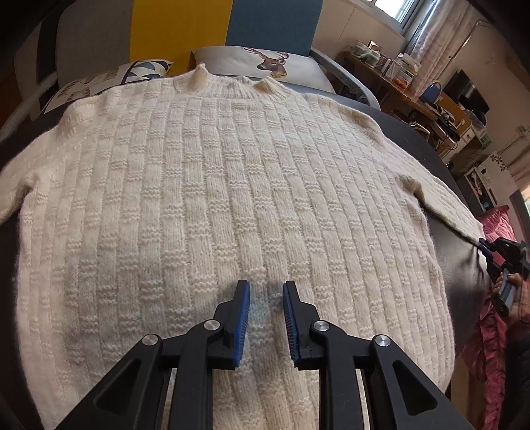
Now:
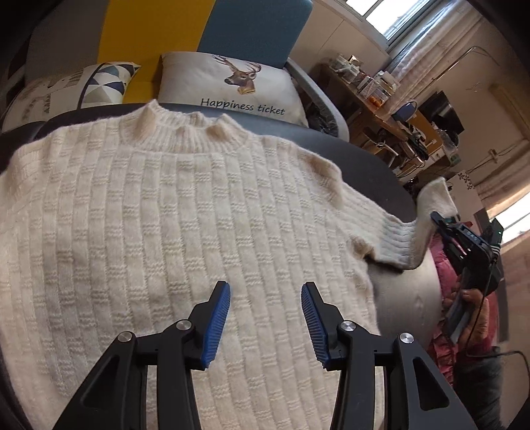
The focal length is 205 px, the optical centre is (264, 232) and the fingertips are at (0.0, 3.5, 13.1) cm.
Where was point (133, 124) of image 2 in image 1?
[187, 81]
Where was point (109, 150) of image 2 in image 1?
[166, 98]
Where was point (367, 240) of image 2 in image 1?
[414, 181]
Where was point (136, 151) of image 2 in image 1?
[192, 97]
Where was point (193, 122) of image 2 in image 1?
[240, 82]
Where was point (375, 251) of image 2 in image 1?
[423, 192]
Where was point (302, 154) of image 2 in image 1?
[343, 109]
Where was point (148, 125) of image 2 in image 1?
[201, 81]
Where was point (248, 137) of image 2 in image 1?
[291, 93]
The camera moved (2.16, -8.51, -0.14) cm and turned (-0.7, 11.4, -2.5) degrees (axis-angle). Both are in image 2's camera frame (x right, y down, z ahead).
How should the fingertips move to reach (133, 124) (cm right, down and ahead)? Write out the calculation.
Same point in image 1: (187, 81)
Lens distortion: too large to triangulate
Estimated depth: about 18.4 cm
Right of the camera: about -15.8 cm
Down from the camera: about -13.0 cm
Offset = (right, down, depth) - fingertips = (-15.8, -13.0, 18.4) - (0.0, 3.5, 13.1) = (-15.8, -16.5, 5.3) cm
Would closing now pinch that exact spot? no
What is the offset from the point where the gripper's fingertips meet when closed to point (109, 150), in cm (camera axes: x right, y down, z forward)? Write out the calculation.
Same point in image 1: (166, 98)
Lens distortion: too large to triangulate
Estimated depth: about 16.5 cm
Right of the camera: about -17.2 cm
Down from the camera: about -9.0 cm
Offset = (right, down, depth) - fingertips = (-17.2, -9.0, 16.5) - (0.0, 3.5, 13.1) = (-17.2, -12.5, 3.4) cm
Would closing now pinch that exact spot? no
